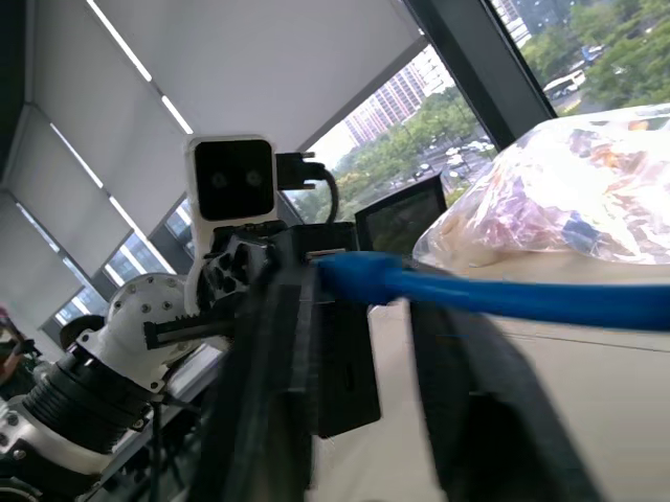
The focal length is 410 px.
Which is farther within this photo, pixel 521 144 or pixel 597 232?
pixel 521 144

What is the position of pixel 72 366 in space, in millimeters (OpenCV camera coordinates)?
(-149, 67, 236)

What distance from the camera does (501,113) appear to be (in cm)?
99.4

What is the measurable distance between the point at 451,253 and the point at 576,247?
0.187 meters

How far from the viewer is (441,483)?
72mm

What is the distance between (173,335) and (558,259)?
0.377 metres

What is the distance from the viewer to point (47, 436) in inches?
8.85

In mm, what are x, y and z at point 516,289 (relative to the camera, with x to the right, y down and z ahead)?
(29, 6, 65)

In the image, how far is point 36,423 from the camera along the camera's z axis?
22.6cm

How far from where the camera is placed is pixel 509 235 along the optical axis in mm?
456

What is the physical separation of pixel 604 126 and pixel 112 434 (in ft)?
1.773

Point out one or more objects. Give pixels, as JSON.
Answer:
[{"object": "cable", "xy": [501, 297]}]

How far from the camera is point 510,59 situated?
951 millimetres

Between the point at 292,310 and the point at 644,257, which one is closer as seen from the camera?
the point at 292,310

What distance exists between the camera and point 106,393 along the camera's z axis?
233 mm

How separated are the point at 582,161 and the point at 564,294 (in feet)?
1.492

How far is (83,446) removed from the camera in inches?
9.05

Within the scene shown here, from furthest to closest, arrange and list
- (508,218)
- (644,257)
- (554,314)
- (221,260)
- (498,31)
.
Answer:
(498,31)
(508,218)
(644,257)
(221,260)
(554,314)
